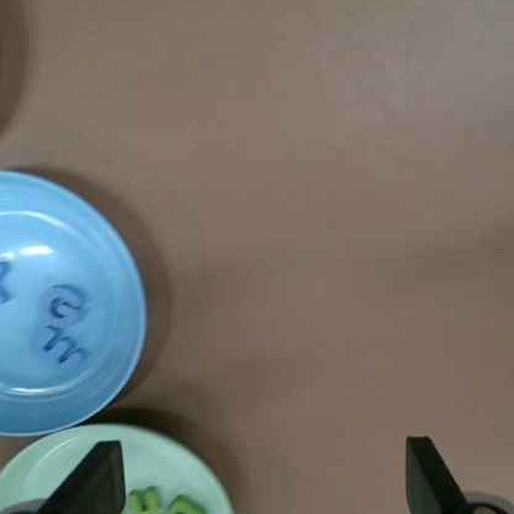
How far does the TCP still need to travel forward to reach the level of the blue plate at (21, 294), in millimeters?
Approx. 202 millimeters

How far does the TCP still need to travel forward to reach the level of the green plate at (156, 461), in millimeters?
Approx. 217 millimeters

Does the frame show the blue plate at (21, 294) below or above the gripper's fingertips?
Above

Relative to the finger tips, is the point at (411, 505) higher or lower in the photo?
Lower

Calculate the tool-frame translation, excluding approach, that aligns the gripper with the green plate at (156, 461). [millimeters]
104 millimeters left and 123 millimeters down

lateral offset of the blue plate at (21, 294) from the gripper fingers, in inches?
7.8 inches left

